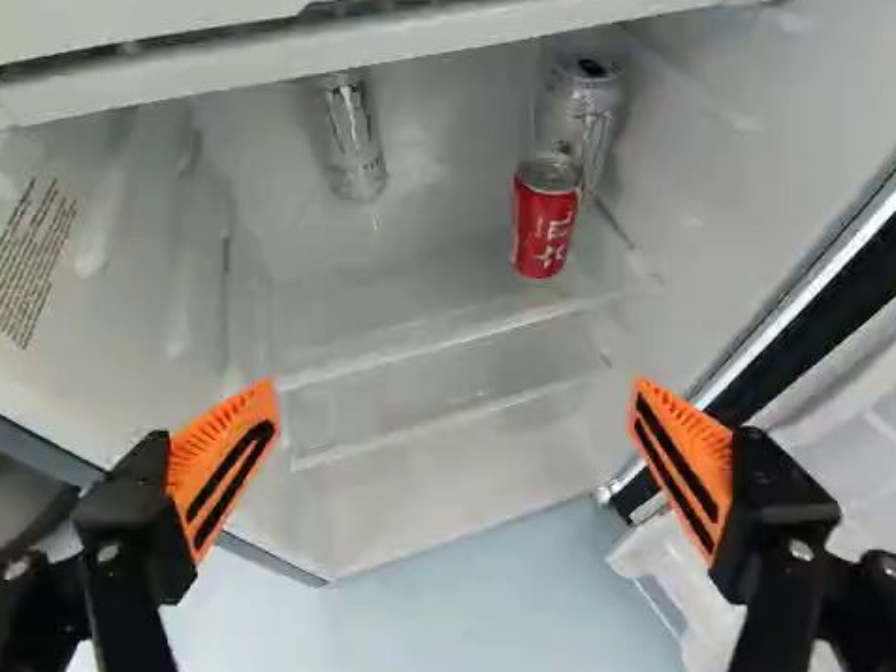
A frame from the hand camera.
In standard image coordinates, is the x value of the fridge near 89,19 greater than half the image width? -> no
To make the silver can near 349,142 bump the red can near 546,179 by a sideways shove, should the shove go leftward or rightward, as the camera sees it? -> rightward
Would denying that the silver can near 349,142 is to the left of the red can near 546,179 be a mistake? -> yes
